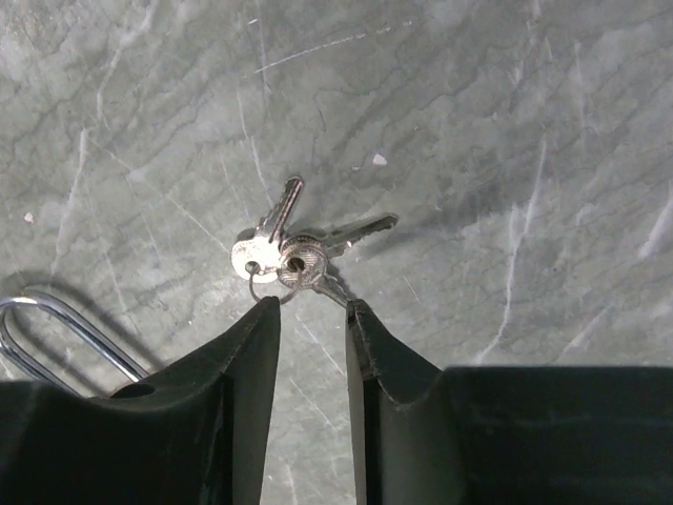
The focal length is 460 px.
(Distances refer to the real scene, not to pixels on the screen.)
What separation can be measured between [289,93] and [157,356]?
13.1cm

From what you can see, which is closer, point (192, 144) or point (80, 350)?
point (192, 144)

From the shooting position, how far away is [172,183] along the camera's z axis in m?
0.16

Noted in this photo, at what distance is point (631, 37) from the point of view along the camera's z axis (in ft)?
0.42

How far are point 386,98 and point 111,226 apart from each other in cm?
11.2

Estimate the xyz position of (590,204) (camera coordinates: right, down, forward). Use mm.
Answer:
(84, -16, 152)

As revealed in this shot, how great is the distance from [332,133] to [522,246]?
77 mm

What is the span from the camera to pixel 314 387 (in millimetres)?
204

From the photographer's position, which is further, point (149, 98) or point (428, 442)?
point (149, 98)

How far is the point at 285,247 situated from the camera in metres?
0.17

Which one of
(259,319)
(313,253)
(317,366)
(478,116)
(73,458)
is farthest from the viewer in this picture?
(317,366)

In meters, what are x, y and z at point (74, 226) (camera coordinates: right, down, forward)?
(-0.101, -0.010, 0.172)

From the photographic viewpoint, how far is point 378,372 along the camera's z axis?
83 mm

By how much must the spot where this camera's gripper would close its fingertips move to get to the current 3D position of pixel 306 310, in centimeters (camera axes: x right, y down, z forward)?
(-0.5, 0.5, 3.4)

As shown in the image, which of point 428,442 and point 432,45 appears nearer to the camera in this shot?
point 428,442

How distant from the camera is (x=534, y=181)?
0.15 m

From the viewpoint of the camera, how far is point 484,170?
0.490 feet

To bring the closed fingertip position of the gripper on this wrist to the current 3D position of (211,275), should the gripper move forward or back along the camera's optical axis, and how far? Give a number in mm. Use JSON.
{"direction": "forward", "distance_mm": 29}

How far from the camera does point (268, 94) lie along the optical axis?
142 mm

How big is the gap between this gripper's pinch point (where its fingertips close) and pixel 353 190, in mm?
42

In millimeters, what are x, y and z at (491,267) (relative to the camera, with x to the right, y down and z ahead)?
(56, 6, 167)

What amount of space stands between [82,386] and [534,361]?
0.21m

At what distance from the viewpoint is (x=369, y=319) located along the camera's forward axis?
0.387 ft

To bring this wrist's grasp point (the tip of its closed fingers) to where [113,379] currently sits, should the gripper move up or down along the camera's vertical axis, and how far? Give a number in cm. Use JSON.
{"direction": "down", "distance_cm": 4.2}

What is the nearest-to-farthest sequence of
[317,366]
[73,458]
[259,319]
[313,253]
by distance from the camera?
[73,458], [259,319], [313,253], [317,366]

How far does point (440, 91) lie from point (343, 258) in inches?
2.62
